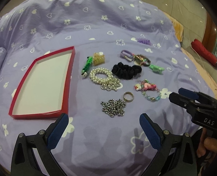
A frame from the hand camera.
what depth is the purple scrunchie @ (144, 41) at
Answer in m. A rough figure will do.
0.39 metres
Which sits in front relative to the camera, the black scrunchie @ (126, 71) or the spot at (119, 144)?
The spot at (119, 144)
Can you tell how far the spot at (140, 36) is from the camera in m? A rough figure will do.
0.48 metres
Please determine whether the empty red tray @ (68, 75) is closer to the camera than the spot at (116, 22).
Yes
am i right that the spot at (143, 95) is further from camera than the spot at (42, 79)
No
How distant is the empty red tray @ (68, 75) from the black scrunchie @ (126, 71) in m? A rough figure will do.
0.15 metres
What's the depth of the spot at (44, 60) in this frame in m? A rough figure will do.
0.30 metres
